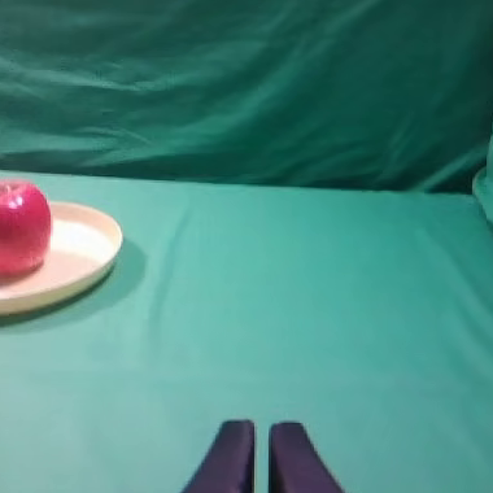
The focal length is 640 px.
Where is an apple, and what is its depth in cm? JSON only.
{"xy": [0, 217], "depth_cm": 49.6}
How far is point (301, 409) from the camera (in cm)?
39.7
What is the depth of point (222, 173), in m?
0.763
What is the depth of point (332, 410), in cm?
39.6
